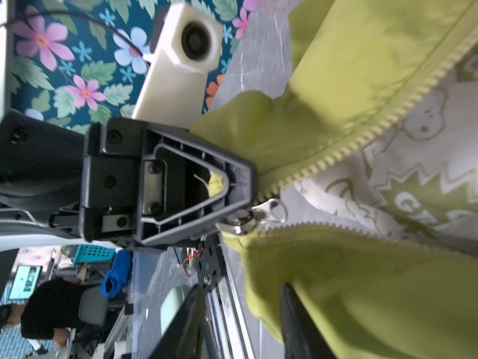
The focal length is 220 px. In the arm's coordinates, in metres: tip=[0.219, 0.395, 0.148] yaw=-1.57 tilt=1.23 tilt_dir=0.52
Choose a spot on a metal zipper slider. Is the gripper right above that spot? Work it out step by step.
Metal zipper slider: pixel (243, 221)
Spot straight below the gripper: (269, 293)
Gap right in the image ≈ 0.007 m, after correcting for the viewing angle (in raw pixels, the point is left of the landing spot)
Gap up in the image ≈ 0.028 m
Image right, in the arm's axes = (cos(yaw), sin(yaw)) = (cos(-1.57), sin(-1.57)) = (0.001, -1.000)
Image up, in the arm's axes = (-sin(yaw), cos(yaw)) = (1.000, 0.001)
Move = gap right × image right + gap up × image up = 0.007 × (0.001, -1.000) + 0.028 × (1.000, 0.001) = (0.028, -0.007) m
New position = tip + move = (0.219, 0.395) + (0.028, -0.007) = (0.247, 0.388) m
Distance to move = √(0.028² + (-0.007)²) = 0.029 m
Lined up (within 0.02 m)? 0.029 ≥ 0.02, so no
